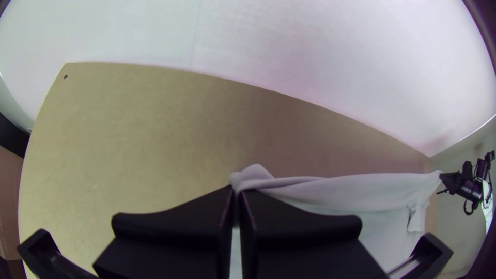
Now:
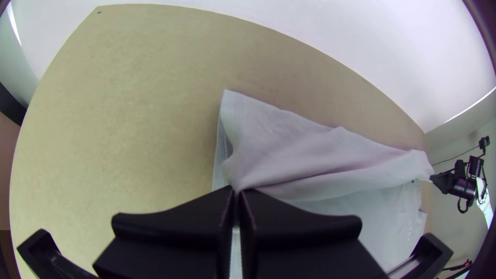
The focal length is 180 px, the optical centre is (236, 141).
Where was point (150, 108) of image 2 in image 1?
hidden
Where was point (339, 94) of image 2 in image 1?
[357, 174]
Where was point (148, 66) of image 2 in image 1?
[130, 192]
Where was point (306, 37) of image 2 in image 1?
[326, 98]
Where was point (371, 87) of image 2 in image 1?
[389, 140]
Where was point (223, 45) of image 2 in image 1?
[222, 145]
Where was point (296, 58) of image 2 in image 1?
[315, 139]
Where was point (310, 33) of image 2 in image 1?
[332, 93]
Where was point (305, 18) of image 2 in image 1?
[329, 77]
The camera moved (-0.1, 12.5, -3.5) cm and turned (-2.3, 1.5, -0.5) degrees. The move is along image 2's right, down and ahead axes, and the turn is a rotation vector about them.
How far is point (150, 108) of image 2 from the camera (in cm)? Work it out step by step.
Match in image 1: hidden, so can't triangulate
Estimated depth ≈ 15.8 cm
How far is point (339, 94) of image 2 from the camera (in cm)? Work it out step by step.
Match in image 1: (357, 174)
Lens distortion: too large to triangulate
Estimated depth ≈ 26.3 cm
